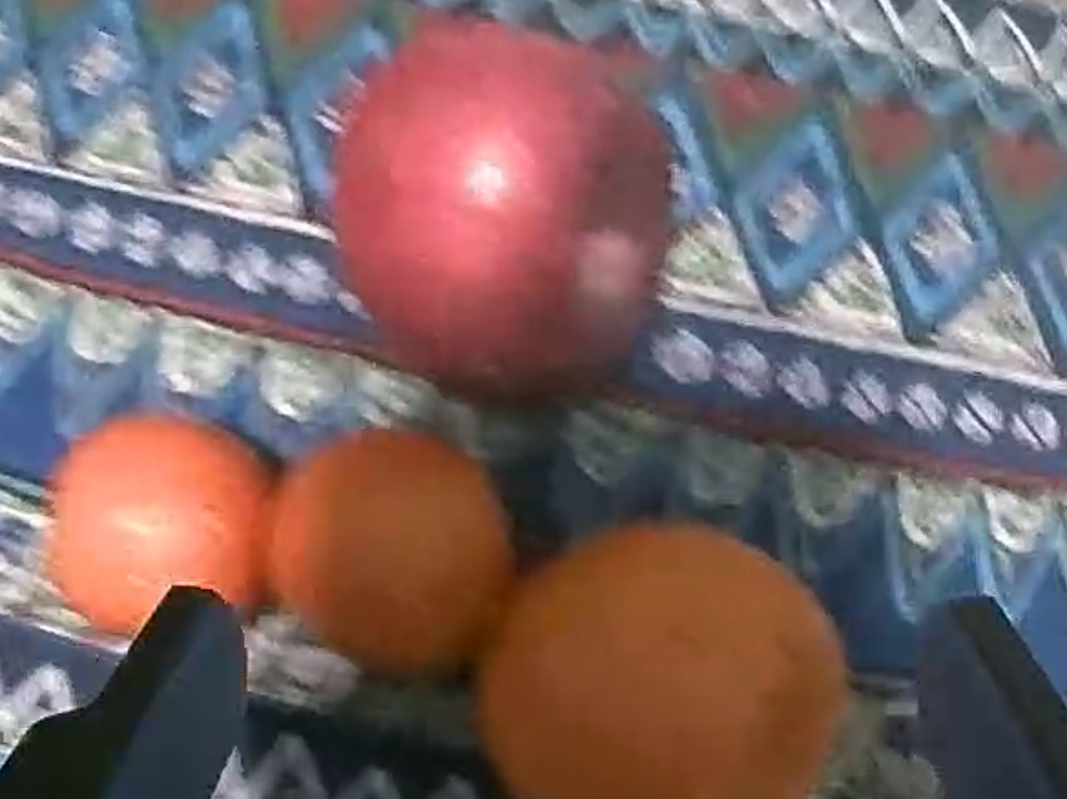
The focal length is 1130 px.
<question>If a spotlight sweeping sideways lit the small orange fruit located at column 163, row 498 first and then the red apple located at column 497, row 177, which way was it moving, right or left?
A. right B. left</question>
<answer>A. right</answer>
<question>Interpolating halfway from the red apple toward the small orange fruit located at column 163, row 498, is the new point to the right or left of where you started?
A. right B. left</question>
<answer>B. left</answer>
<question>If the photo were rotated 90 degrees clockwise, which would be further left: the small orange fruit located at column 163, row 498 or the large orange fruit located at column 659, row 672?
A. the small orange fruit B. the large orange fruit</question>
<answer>B. the large orange fruit</answer>
